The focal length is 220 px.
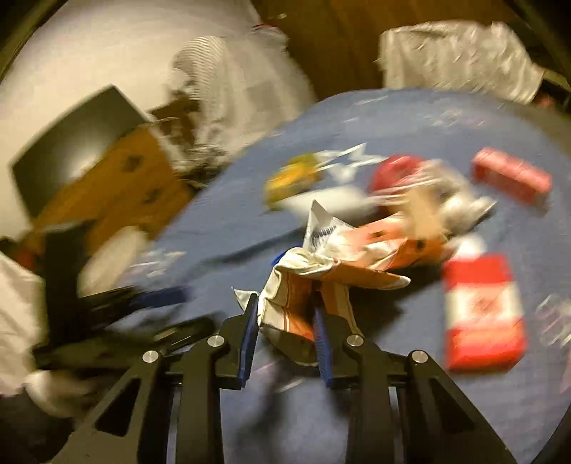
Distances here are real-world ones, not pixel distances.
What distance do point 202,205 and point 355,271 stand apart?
38.8 cm

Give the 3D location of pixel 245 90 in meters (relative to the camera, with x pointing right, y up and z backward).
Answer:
(-0.238, 0.946, -1.091)

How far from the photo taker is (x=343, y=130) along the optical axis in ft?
1.516

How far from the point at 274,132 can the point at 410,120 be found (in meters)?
0.430

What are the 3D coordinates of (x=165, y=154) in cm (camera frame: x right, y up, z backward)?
(-54.0, 41.0, -83.8)

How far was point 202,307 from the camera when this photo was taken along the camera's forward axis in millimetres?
215

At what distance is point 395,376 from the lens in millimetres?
63

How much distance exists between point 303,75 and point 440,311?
2.385m

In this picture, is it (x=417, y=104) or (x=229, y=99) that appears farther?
(x=229, y=99)

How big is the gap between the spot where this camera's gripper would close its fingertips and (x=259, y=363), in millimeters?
61

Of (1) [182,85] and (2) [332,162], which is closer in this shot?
(2) [332,162]

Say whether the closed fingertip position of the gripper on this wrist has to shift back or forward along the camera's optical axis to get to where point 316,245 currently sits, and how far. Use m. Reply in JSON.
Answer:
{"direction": "forward", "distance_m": 0.042}

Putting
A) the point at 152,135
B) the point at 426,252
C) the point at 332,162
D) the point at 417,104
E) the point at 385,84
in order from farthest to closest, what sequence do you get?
the point at 385,84 > the point at 152,135 > the point at 417,104 > the point at 332,162 > the point at 426,252

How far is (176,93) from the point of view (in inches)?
43.37

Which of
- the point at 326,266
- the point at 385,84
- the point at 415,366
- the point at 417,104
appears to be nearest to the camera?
the point at 415,366

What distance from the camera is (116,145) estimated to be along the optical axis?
63.8 cm

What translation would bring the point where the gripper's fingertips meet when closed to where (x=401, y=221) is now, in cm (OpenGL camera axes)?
(8.7, 5.4, -1.9)

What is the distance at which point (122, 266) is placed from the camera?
14.07 inches

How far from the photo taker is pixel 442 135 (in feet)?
1.028

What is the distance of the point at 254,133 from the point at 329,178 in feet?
3.453

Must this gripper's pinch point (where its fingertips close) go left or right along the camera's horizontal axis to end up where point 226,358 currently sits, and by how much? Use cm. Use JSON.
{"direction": "left", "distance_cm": 2.3}

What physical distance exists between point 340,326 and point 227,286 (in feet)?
0.522

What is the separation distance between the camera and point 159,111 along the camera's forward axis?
1.007 m

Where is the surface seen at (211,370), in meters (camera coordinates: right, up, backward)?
(-0.025, -0.043, -0.064)

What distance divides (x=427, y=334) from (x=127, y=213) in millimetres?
996

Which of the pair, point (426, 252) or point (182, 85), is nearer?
point (426, 252)

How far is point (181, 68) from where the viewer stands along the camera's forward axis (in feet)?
3.331
